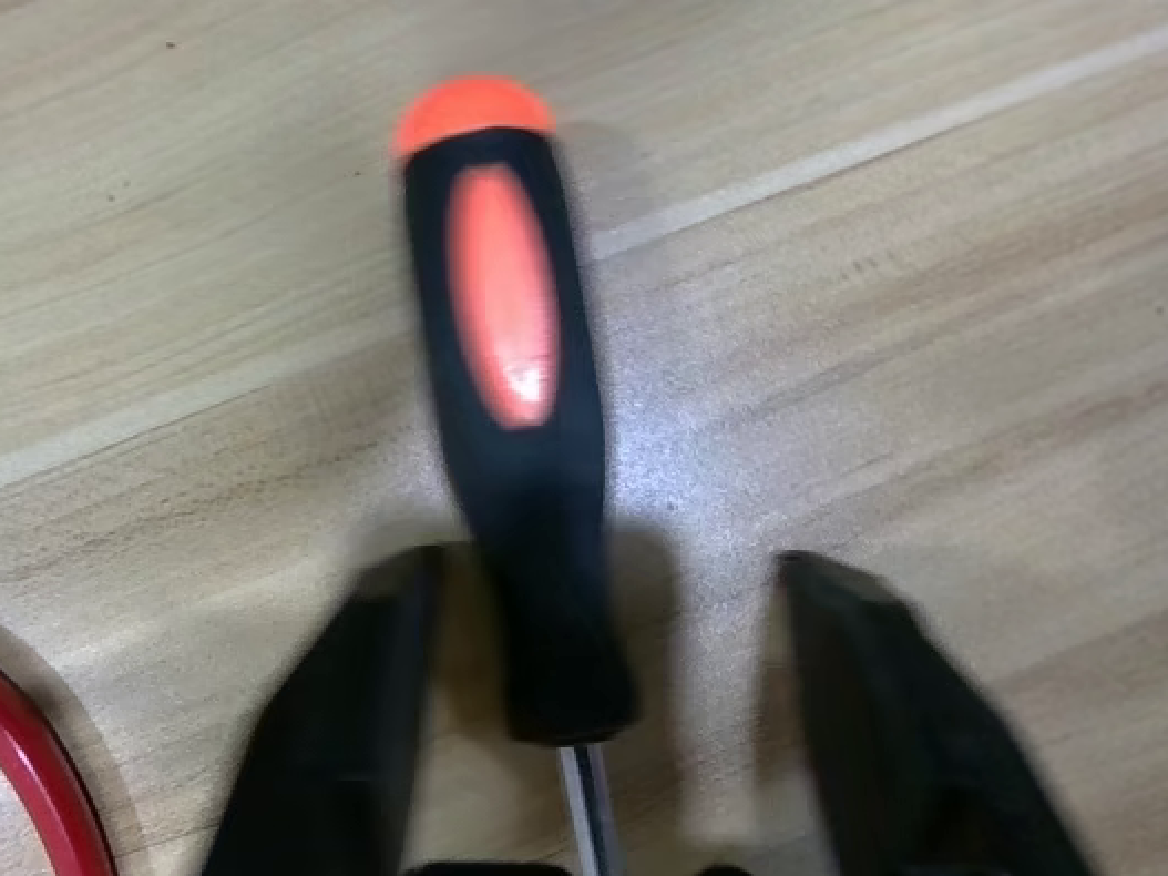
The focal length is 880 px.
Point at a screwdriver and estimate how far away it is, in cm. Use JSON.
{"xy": [515, 386], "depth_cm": 10.6}
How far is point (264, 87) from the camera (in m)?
0.131
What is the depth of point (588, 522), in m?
0.110
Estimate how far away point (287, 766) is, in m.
0.081
